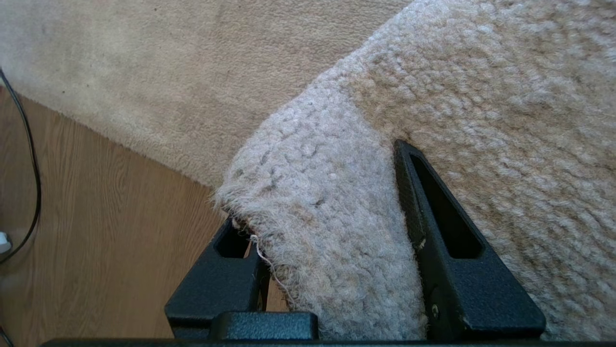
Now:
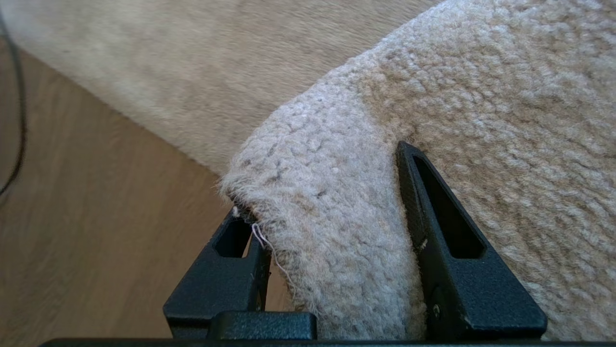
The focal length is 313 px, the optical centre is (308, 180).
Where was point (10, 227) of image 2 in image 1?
[40, 269]
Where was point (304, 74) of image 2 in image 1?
[294, 76]
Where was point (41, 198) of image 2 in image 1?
[62, 238]
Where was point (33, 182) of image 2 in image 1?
[53, 224]
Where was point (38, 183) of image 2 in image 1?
[58, 224]
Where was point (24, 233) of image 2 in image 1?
[53, 274]
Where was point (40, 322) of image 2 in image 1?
out of view
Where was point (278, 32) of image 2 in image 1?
[261, 36]
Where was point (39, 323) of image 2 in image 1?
out of view
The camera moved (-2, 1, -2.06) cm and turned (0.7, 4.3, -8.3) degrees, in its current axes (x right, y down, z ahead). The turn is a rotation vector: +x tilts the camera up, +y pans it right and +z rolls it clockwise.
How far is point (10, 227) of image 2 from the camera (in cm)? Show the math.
In image 1: (40, 269)
Lens distortion: small
Corrected for the turn = (40, 269) rotated by (-0.7, -4.3, 8.3) degrees = (-16, 235)
Parallax in x = -16 − 10 = -26 px
Pixels from centre = -16 − 308 = -324 px
Depth = (focal length × move right − pixels from centre × move ahead) ÷ parallax = (313 × (-2) − (-324) × (-2.06)) ÷ (-26) = (-626 − 667.44) ÷ (-26) = -1293.44 ÷ (-26) = 49.7 cm
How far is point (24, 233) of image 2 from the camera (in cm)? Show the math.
In image 1: (53, 274)
Lens distortion: small
Corrected for the turn = (53, 274) rotated by (-0.7, -4.3, 8.3) degrees = (-2, 242)
Parallax in x = -2 − 24 = -26 px
Pixels from centre = -2 − 308 = -310 px
Depth = (focal length × move right − pixels from centre × move ahead) ÷ parallax = (313 × (-2) − (-310) × (-2.06)) ÷ (-26) = (-626 − 638.6) ÷ (-26) = -1264.6 ÷ (-26) = 48.6 cm
